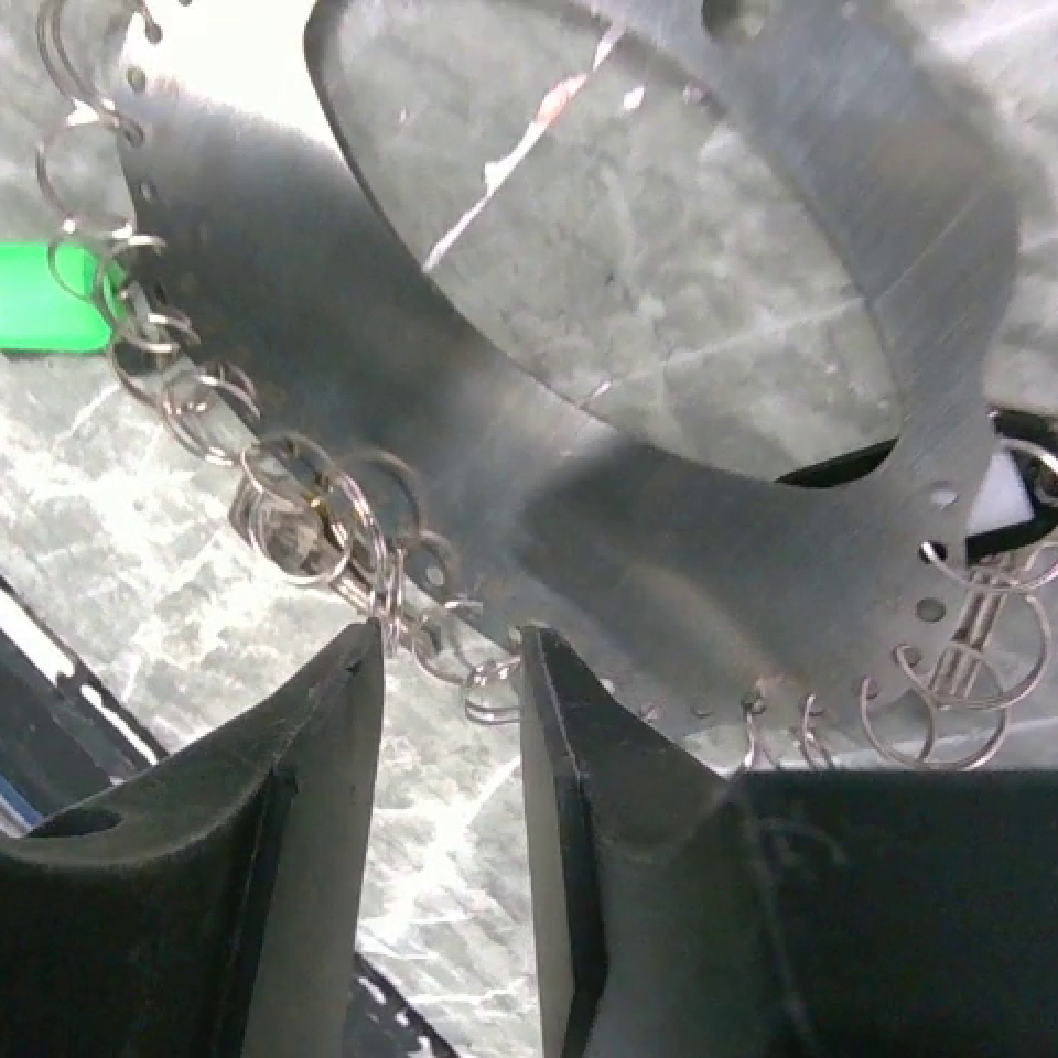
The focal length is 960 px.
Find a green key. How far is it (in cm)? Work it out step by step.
Position in the image: (20, 314)
Edges: (30, 243), (30, 351)
Size in the image = 351 − 243 = 108 px
Real size ≈ 2.3 cm
Distance from the camera = focal length × real size / size in the image = 960 × 2.3 / 108 = 20.4 cm
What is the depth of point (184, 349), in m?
0.193
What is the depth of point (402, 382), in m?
0.175
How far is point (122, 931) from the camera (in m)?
0.048
